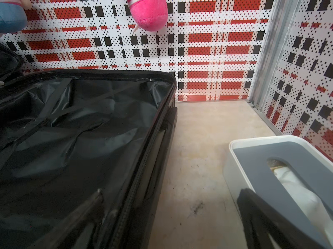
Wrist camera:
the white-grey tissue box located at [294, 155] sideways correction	Right by 195 mm
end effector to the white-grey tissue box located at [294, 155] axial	115 mm
